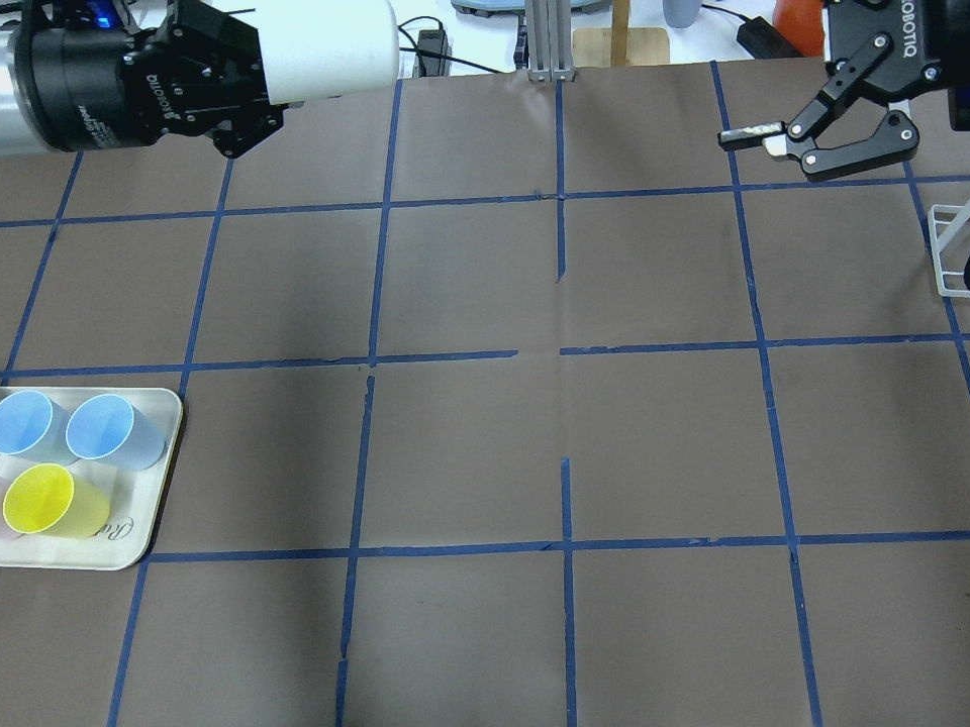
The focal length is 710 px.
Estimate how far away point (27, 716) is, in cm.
74.3
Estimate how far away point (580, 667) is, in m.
0.73
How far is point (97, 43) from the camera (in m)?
0.43
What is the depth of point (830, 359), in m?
0.86
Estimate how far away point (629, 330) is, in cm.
89.4
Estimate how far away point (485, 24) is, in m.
1.23
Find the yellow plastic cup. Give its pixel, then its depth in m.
(42, 499), 0.806 m
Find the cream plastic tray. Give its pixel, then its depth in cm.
(57, 479), 79.9 cm
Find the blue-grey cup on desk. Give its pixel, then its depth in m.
(673, 9), 1.176 m
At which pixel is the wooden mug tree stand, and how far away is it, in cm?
(621, 44), 116.9 cm
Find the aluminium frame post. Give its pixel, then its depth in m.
(548, 22), 0.971 m
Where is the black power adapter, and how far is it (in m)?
(758, 36), 1.153 m
